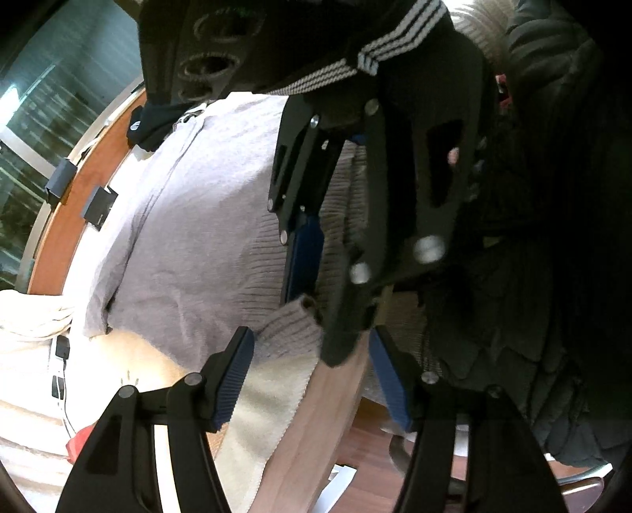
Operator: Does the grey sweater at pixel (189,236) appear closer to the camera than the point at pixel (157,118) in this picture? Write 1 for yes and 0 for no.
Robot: 1
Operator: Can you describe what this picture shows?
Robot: Black gripper jaws with blue pads are around a grey knitted garment lying on a table, with a dark quilted jacket on the right and a window at the upper left.
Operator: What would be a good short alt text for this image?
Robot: Grippers handling a grey knit garment
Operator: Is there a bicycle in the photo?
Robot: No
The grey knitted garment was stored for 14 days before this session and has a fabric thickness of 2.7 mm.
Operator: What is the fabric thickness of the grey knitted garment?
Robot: 2.7 mm
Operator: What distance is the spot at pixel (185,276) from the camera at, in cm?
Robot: 20.7 centimeters
